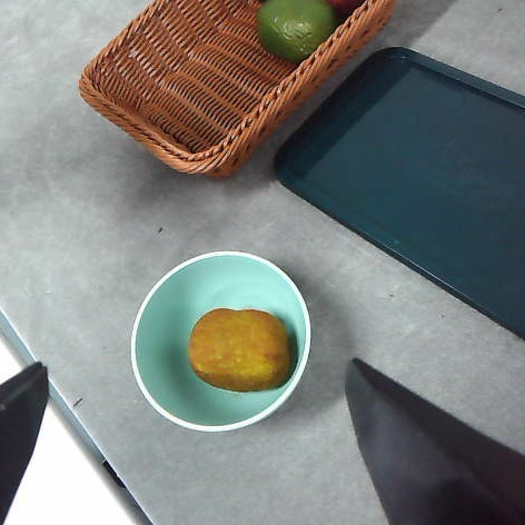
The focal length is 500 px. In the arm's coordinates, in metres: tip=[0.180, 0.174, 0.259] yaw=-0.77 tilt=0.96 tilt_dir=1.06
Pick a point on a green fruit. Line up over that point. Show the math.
Green fruit: pixel (296, 21)
Where the gripper would land: (322, 489)
Gap right in the image ≈ 0.028 m (as if seen from straight overhead; perspective puts the point's pixel left of the landing spot)
Gap up in the image ≈ 0.345 m
Image right, in the arm's axes = (cos(yaw), sin(yaw)) = (cos(-0.77), sin(-0.77)) = (0.718, -0.696)
Image up, in the arm's axes = (-sin(yaw), cos(yaw)) = (0.696, 0.718)
Move = gap right · image right + gap up · image up = 0.028 · (0.718, -0.696) + 0.345 · (0.696, 0.718) = (0.260, 0.228) m
Target = tip + move = (0.180, 0.174) + (0.260, 0.228) = (0.440, 0.402) m
Distance to move = √(0.260² + 0.228²) = 0.346 m
Lined up already (within 0.02 m)? 0.346 ≥ 0.02, so no
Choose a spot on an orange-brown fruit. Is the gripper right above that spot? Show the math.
Orange-brown fruit: pixel (240, 348)
Where the gripper would land: (322, 489)
Gap right in the image ≈ -0.037 m
Gap up in the image ≈ 0.078 m
Image right, in the arm's axes = (cos(yaw), sin(yaw)) = (cos(-0.77), sin(-0.77)) = (0.718, -0.696)
Image up, in the arm's axes = (-sin(yaw), cos(yaw)) = (0.696, 0.718)
Move = gap right · image right + gap up · image up = -0.037 · (0.718, -0.696) + 0.078 · (0.696, 0.718) = (0.028, 0.082) m
Target = tip + move = (0.180, 0.174) + (0.028, 0.082) = (0.208, 0.256) m
Distance to move = √(0.028² + 0.082²) = 0.087 m
Lined up (within 0.02 m)? 0.087 ≥ 0.02, so no
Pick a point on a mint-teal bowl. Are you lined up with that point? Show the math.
Mint-teal bowl: pixel (164, 350)
Where the gripper would land: (322, 489)
Gap right in the image ≈ -0.100 m
Gap up in the image ≈ 0.090 m
Image right, in the arm's axes = (cos(yaw), sin(yaw)) = (cos(-0.77), sin(-0.77)) = (0.718, -0.696)
Image up, in the arm's axes = (-sin(yaw), cos(yaw)) = (0.696, 0.718)
Move = gap right · image right + gap up · image up = -0.100 · (0.718, -0.696) + 0.090 · (0.696, 0.718) = (-0.009, 0.134) m
Target = tip + move = (0.180, 0.174) + (-0.009, 0.134) = (0.171, 0.308) m
Distance to move = √((-0.009)² + 0.134²) = 0.134 m
Lined up (within 0.02 m)? 0.134 ≥ 0.02, so no
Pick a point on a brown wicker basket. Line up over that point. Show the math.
Brown wicker basket: pixel (188, 79)
Where the gripper would land: (322, 489)
Gap right in the image ≈ -0.085 m
Gap up in the image ≈ 0.372 m
Image right, in the arm's axes = (cos(yaw), sin(yaw)) = (cos(-0.77), sin(-0.77)) = (0.718, -0.696)
Image up, in the arm's axes = (-sin(yaw), cos(yaw)) = (0.696, 0.718)
Move = gap right · image right + gap up · image up = -0.085 · (0.718, -0.696) + 0.372 · (0.696, 0.718) = (0.198, 0.326) m
Target = tip + move = (0.180, 0.174) + (0.198, 0.326) = (0.378, 0.500) m
Distance to move = √(0.198² + 0.326²) = 0.381 m
Lined up already (within 0.02 m)? 0.381 ≥ 0.02, so no
